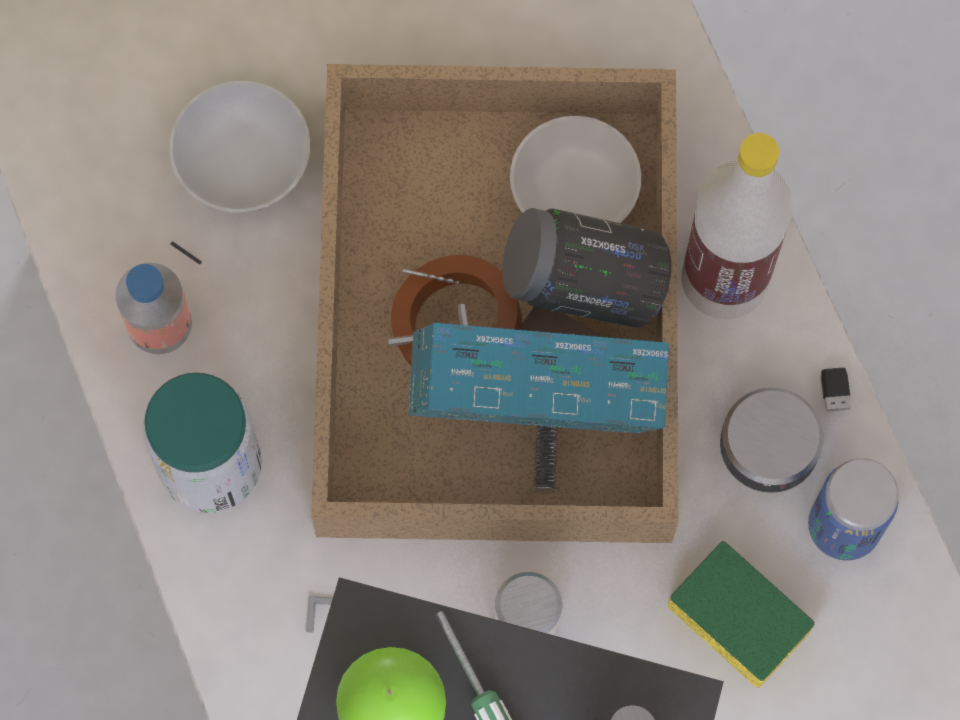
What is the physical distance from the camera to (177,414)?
2.181 m

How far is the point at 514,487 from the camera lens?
2.305 m

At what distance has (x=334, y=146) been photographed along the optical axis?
2319mm

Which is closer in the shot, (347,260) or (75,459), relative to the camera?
(347,260)

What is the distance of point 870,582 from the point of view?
228.5 centimetres

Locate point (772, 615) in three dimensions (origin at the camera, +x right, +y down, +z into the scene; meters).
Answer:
(0.241, 0.210, 2.238)

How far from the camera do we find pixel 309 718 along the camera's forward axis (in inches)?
77.18

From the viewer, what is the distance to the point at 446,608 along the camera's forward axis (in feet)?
6.510

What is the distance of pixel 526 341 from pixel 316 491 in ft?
0.704

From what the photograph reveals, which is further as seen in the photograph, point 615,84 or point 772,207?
point 615,84

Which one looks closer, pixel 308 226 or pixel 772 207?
pixel 772 207

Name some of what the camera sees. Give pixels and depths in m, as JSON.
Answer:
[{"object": "sponge", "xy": [740, 614], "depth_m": 2.238}, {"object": "bowl", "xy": [576, 169], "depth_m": 2.385}]

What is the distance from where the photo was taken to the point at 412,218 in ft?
7.796

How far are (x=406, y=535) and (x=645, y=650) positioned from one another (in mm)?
222

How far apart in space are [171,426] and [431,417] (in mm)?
252

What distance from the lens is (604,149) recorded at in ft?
7.815

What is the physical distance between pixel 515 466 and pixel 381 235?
0.238 metres

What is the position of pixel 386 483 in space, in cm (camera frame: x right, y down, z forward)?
(-7.9, 10.5, 230.6)
